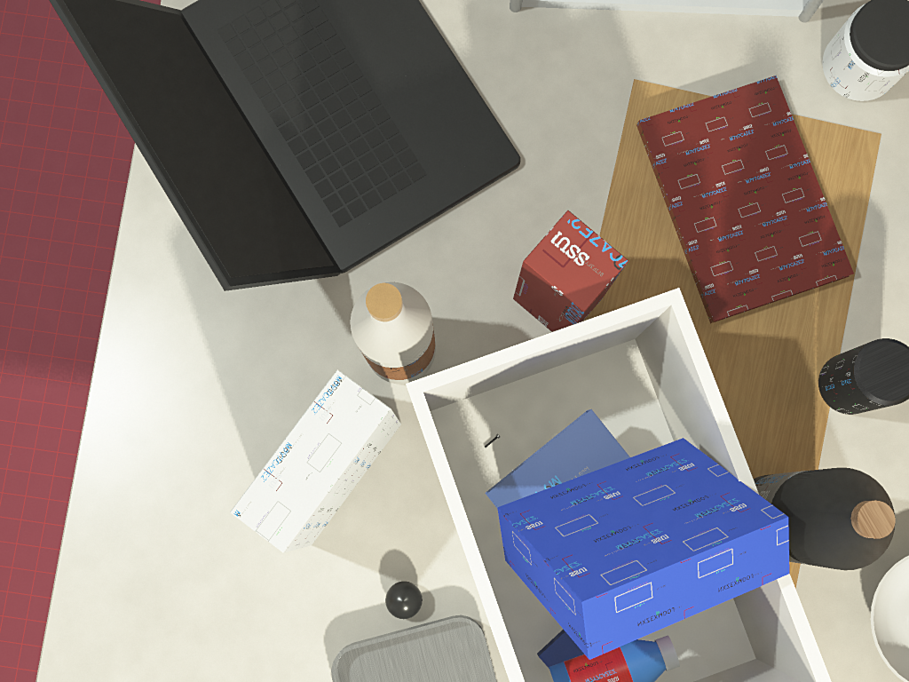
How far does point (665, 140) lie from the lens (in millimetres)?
1286

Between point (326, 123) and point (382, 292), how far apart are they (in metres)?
0.39

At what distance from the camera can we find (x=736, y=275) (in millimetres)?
1265

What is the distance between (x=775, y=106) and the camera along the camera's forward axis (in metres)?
1.29

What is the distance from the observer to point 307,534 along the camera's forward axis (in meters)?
1.12

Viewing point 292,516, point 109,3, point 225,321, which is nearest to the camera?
point 292,516

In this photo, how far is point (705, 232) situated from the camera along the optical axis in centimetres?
127.1

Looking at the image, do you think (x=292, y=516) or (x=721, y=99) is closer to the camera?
(x=292, y=516)

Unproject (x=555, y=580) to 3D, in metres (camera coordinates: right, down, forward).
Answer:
(0.082, 0.196, 0.962)

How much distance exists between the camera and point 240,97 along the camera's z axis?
4.263 ft

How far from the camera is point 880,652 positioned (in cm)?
119.1

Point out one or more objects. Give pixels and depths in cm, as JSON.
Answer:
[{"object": "jar", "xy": [869, 51], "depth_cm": 121.3}, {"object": "box", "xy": [643, 544], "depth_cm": 97.1}]

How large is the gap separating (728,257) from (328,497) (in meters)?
0.51

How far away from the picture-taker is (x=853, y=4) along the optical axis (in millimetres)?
1326

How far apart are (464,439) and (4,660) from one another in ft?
4.11

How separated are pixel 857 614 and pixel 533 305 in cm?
46.9

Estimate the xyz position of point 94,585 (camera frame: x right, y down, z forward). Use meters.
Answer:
(-0.379, 0.257, 1.237)

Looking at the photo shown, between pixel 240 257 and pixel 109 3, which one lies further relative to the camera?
pixel 109 3
